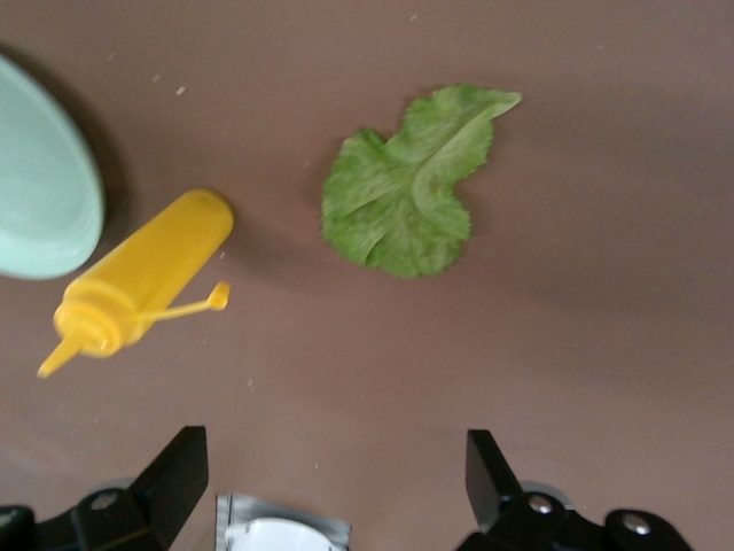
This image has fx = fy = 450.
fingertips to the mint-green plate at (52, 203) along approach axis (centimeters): 23
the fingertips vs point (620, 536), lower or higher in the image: higher
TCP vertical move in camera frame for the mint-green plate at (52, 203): up
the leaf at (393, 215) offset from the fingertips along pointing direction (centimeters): 18
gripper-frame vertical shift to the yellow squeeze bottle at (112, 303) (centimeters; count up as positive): 4
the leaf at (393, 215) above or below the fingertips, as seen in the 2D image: above
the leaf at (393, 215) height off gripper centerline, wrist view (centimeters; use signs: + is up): 9
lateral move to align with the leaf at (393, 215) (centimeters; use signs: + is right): 3
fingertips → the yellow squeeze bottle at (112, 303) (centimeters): 16
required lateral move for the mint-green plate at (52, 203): left
